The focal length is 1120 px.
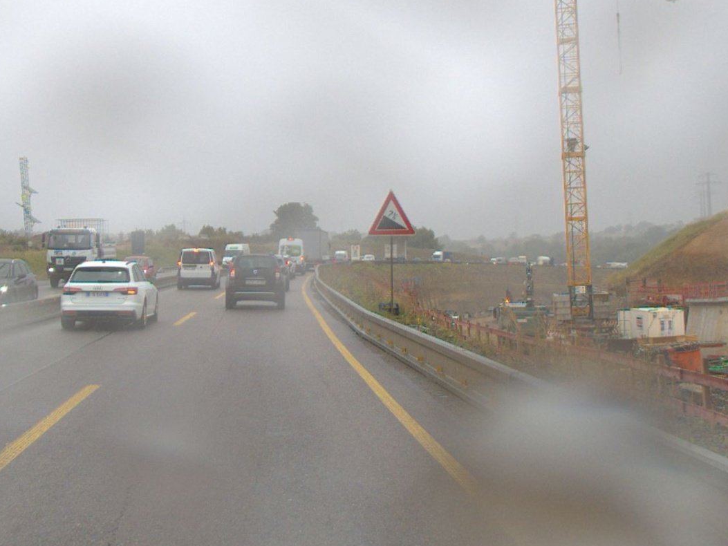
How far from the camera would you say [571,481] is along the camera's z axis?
7.94 meters

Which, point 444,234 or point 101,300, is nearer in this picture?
point 101,300

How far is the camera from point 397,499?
23.8ft

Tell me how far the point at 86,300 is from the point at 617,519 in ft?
55.5

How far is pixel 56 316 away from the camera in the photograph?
72.5 ft

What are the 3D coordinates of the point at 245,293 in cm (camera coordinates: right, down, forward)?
(-348, 57, 3244)

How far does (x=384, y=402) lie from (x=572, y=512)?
5295 mm

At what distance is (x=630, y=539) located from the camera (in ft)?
21.1

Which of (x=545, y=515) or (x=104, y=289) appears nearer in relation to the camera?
(x=545, y=515)

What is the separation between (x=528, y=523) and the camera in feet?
21.9

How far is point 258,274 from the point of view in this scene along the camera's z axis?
32570mm

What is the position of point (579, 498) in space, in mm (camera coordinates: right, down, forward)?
(1387, 1395, 7422)

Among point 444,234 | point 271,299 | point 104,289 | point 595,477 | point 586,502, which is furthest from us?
point 271,299

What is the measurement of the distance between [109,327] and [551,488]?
16.0 m

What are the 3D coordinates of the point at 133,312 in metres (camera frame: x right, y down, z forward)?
(-4.61, 0.75, 22.10)

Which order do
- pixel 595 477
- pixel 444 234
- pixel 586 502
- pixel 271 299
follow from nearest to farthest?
pixel 586 502 → pixel 595 477 → pixel 444 234 → pixel 271 299

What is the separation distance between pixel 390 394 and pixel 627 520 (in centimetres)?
608

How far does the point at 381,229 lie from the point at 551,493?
1971 centimetres

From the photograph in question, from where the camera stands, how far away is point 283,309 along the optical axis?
2697 cm

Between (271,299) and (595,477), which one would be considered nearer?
(595,477)

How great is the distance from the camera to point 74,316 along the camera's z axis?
72.6 feet

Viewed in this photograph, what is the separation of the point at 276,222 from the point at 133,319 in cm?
552

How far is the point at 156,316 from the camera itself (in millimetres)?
22483
